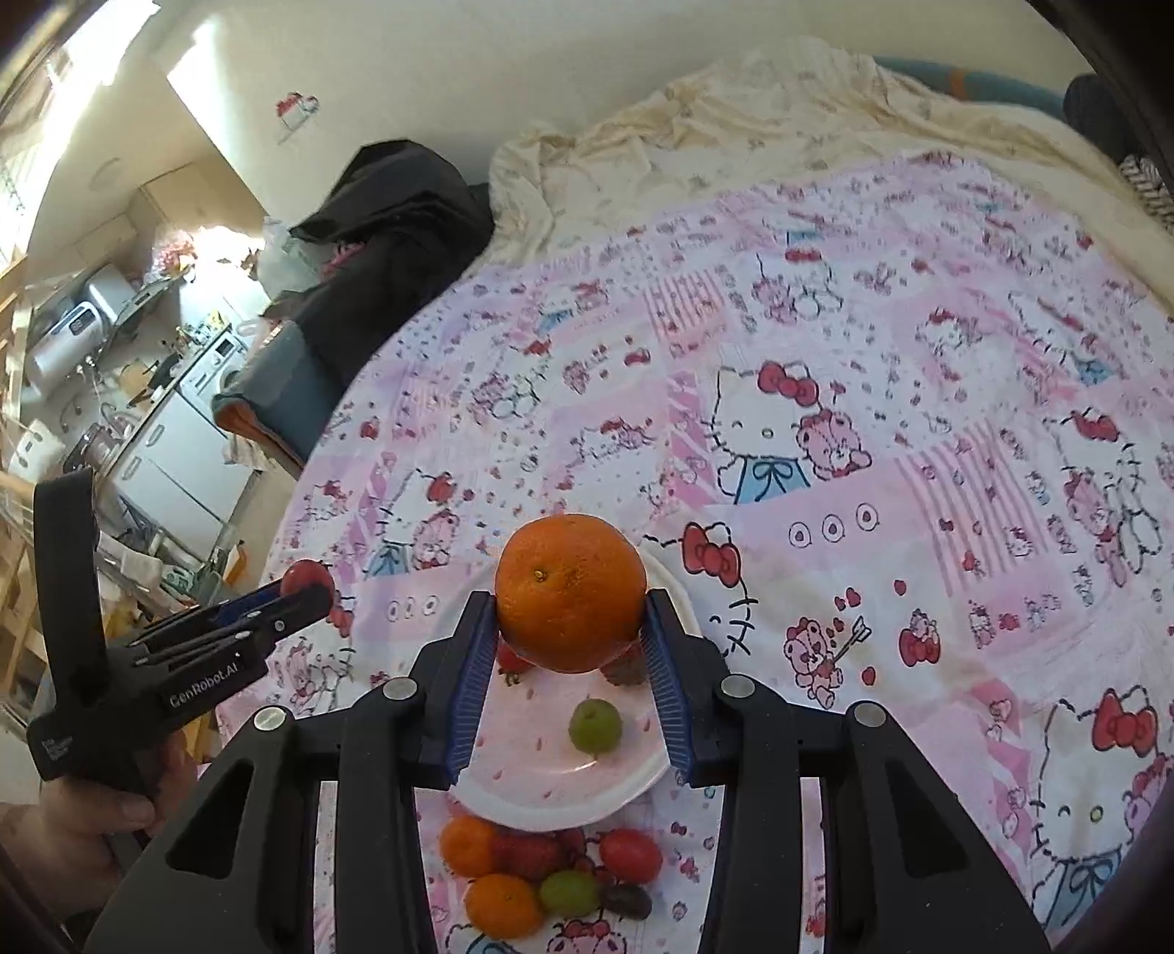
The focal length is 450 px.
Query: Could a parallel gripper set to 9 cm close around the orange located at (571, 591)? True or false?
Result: True
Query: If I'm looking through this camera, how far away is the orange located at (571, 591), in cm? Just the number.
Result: 11.3
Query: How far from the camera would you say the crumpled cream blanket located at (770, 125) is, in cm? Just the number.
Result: 76.2
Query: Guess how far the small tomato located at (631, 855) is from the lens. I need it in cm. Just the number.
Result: 17.2
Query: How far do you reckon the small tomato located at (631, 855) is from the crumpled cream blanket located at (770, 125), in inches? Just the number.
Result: 51.9
